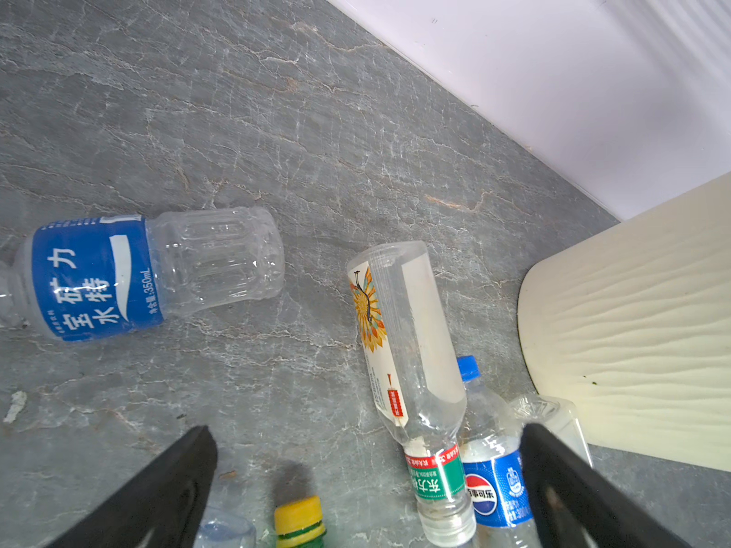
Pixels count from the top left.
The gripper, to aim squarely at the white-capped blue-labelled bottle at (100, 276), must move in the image up.
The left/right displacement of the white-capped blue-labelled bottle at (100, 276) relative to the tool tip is 0.129 metres left.
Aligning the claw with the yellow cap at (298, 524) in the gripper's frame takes 0.037 metres left and 0.126 metres down.
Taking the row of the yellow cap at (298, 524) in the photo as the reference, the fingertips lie above it.
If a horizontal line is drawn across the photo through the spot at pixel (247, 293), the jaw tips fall below it.
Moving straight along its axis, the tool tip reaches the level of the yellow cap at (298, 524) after 0.043 metres.
